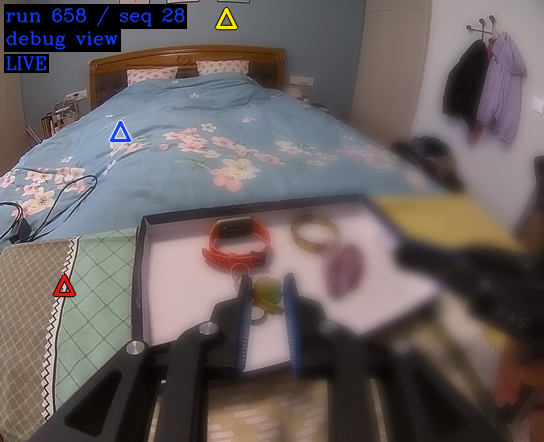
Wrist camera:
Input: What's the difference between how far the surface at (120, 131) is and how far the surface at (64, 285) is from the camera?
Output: From the viewpoint, the surface at (120, 131) is farther than the surface at (64, 285) by approximately 0.545 meters.
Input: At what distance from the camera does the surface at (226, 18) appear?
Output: From the lens, the surface at (226, 18) is about 1.541 meters away.
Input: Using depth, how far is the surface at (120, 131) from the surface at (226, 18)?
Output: The real-world distance between the surface at (120, 131) and the surface at (226, 18) is approximately 1.671 meters.
